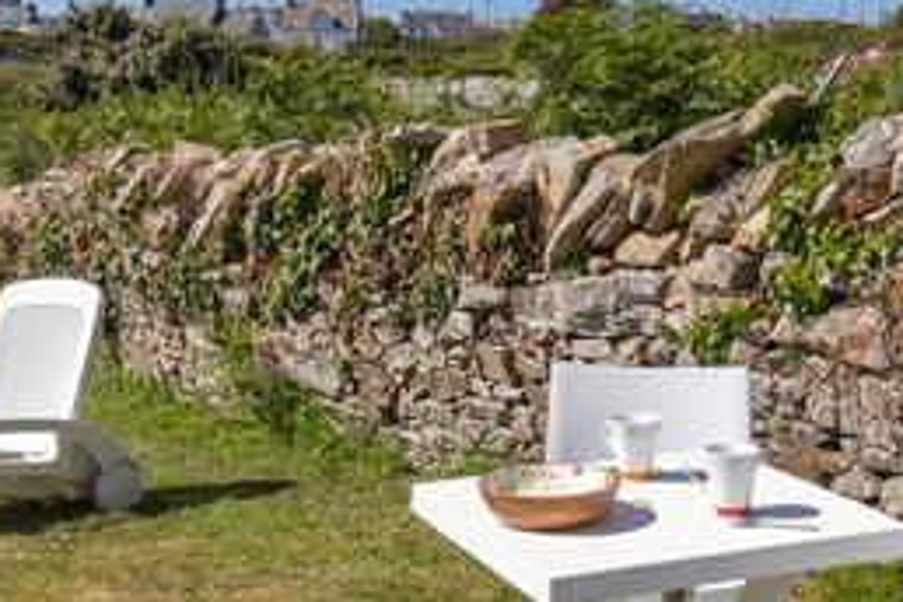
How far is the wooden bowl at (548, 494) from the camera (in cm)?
295.9
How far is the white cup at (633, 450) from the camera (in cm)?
333.8
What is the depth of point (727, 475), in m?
3.004
